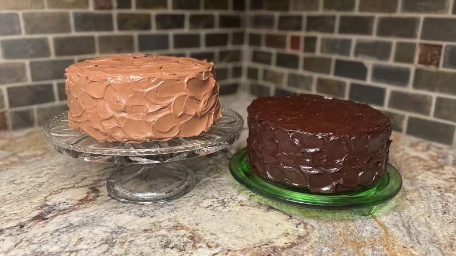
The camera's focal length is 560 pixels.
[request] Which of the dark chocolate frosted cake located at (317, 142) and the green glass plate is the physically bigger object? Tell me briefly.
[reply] The green glass plate, by longest dimension.
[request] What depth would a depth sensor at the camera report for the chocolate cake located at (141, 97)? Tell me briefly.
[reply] I'd say 83.3 cm.
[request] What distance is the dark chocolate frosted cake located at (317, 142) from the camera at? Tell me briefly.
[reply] The camera is 82.2 cm from the dark chocolate frosted cake located at (317, 142).
